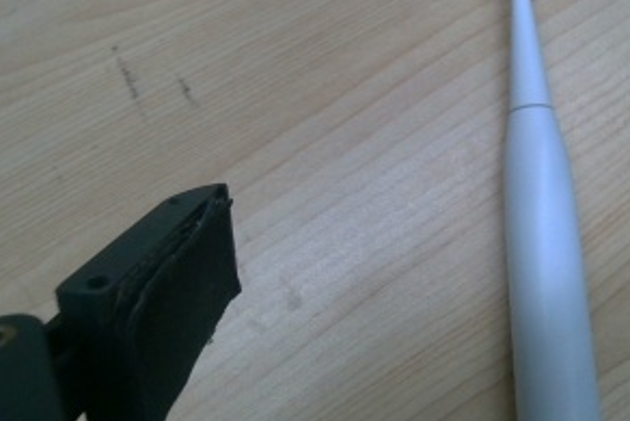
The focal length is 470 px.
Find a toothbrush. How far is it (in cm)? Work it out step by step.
Pixel: (549, 311)
Endpoints: (506, 181), (571, 176)
Size in pixels = √((571 - 506)² + (181 - 176)²) = 65 px
Actual size ≈ 2.2 cm
Distance from the camera = focal length · actual size / size in pixels = 470 · 2.2 / 65 = 15.9 cm
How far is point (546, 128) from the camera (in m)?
0.165
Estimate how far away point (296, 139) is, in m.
0.192
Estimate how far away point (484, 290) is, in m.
0.171
